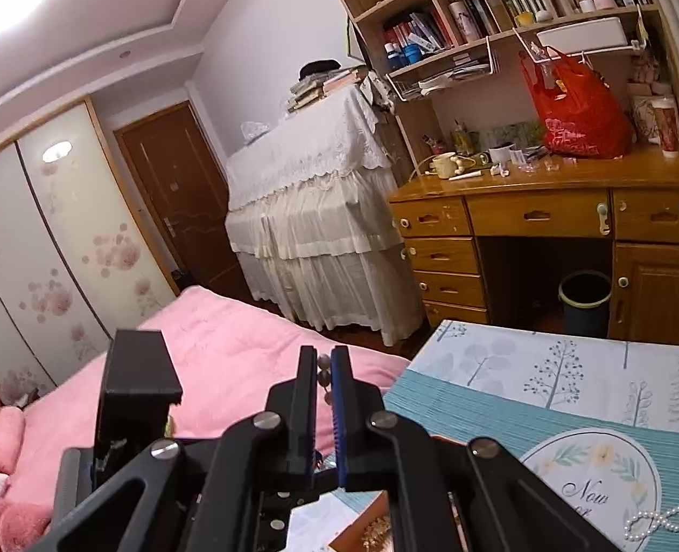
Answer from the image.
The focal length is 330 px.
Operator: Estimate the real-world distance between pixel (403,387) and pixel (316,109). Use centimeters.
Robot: ~137.6 centimeters.
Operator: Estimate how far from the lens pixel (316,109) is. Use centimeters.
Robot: ~144.1 centimeters.
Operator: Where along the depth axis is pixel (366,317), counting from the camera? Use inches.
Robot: ~64.1 inches.
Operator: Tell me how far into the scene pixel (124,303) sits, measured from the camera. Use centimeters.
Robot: ~225.4 centimeters.
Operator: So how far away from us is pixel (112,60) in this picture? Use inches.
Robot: ~71.4 inches.
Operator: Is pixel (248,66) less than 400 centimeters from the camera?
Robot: Yep.
